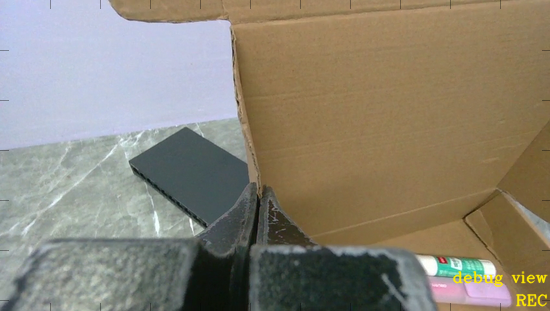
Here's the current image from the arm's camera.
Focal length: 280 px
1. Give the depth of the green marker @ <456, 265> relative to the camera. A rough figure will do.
Somewhere near 11 inches.
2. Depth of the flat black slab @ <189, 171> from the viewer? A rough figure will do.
It's about 14 inches away.
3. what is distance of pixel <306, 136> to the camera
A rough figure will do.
I'd estimate 7 inches.
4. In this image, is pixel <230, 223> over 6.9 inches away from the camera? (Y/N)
N
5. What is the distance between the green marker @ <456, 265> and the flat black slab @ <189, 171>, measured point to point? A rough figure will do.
I get 13 inches.
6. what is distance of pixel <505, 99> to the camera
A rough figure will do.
Depth: 8 inches.
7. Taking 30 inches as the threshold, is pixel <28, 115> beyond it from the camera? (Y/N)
N
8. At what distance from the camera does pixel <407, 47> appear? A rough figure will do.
Roughly 6 inches.
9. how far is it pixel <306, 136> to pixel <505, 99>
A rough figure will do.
Looks like 6 inches.
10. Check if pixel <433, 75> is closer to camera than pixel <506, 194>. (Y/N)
Y
